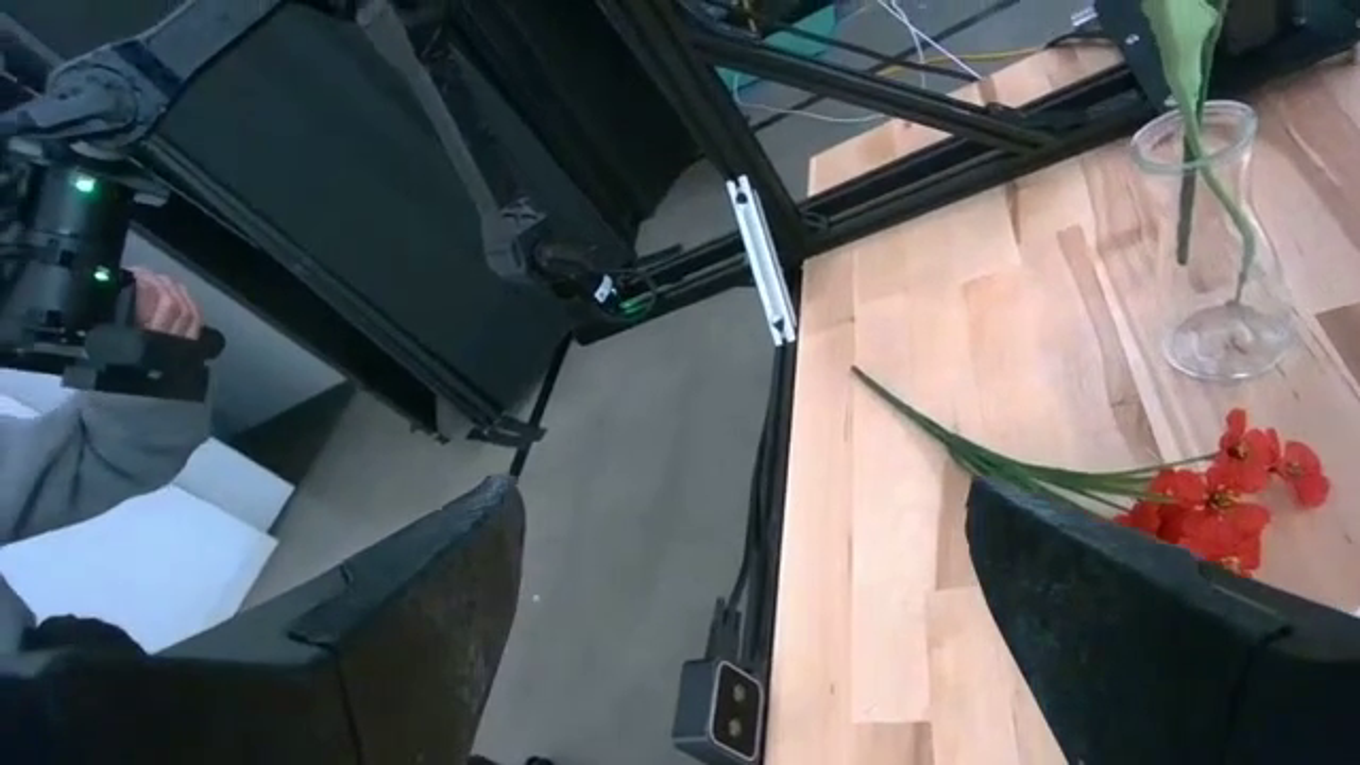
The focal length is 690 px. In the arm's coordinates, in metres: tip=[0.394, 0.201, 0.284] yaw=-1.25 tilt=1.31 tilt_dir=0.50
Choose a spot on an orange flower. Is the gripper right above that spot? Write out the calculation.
Orange flower: pixel (1301, 466)
Spot straight below the gripper: below the image
Gap right in the image ≈ 0.140 m
Gap up in the image ≈ 0.153 m
Image right, in the arm's axes = (cos(yaw), sin(yaw)) = (cos(-1.25), sin(-1.25)) = (0.315, -0.949)
Image up, in the arm's axes = (-sin(yaw), cos(yaw)) = (0.949, 0.315)
Move = gap right · image right + gap up · image up = 0.140 · (0.315, -0.949) + 0.153 · (0.949, 0.315) = (0.189, -0.085) m
Goal = tip + move = (0.394, 0.201) + (0.189, -0.085) = (0.583, 0.116) m
Distance to move = √(0.189² + (-0.085)²) = 0.207 m
Lined up (within 0.02 m)? 0.207 ≥ 0.02, so no
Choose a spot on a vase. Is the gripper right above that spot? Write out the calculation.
Vase: pixel (1225, 307)
Spot straight below the gripper: below the image
Gap right in the image ≈ 0.168 m
Gap up in the image ≈ 0.257 m
Image right, in the arm's axes = (cos(yaw), sin(yaw)) = (cos(-1.25), sin(-1.25)) = (0.315, -0.949)
Image up, in the arm's axes = (-sin(yaw), cos(yaw)) = (0.949, 0.315)
Move = gap right · image right + gap up · image up = 0.168 · (0.315, -0.949) + 0.257 · (0.949, 0.315) = (0.297, -0.078) m
Goal = tip + move = (0.394, 0.201) + (0.297, -0.078) = (0.691, 0.123) m
Distance to move = √(0.297² + (-0.078)²) = 0.307 m
Lined up (within 0.02 m)? 0.307 ≥ 0.02, so no
